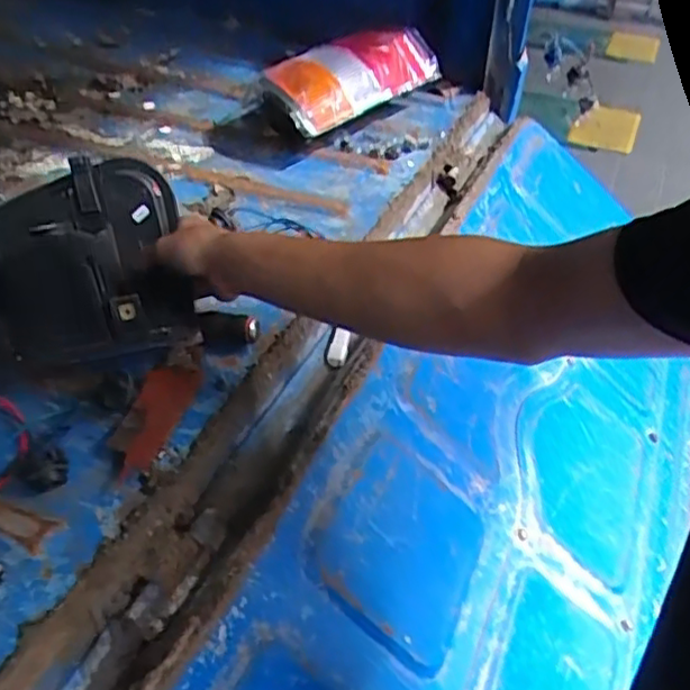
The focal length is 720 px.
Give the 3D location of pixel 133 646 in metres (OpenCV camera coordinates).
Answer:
(-0.141, 0.201, 0.479)

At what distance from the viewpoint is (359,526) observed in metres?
0.574

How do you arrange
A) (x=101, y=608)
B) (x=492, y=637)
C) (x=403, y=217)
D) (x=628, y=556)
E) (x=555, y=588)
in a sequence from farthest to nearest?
(x=403, y=217) → (x=628, y=556) → (x=555, y=588) → (x=492, y=637) → (x=101, y=608)

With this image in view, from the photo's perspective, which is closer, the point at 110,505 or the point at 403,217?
the point at 110,505

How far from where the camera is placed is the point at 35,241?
58.2 centimetres

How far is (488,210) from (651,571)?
462 millimetres

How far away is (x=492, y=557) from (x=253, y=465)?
23.1 cm

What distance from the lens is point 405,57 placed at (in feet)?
3.336

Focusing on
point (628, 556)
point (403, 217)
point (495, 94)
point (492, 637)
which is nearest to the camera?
point (492, 637)

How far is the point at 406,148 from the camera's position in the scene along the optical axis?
952 mm

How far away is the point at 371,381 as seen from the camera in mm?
655

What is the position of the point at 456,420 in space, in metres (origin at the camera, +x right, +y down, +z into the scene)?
(0.109, 0.074, 0.701)

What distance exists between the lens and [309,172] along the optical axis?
90.7cm

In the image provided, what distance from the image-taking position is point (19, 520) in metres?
0.501

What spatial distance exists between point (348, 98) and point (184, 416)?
534 millimetres

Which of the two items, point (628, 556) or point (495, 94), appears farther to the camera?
point (495, 94)

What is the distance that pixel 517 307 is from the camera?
44.1 cm

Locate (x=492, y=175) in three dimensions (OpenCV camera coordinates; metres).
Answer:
(0.195, -0.223, 0.946)

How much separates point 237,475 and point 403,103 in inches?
26.41

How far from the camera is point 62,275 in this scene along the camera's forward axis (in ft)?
1.913

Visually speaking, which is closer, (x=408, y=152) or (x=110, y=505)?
(x=110, y=505)

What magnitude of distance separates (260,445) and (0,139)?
0.686 metres

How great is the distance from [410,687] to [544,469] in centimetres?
28.7
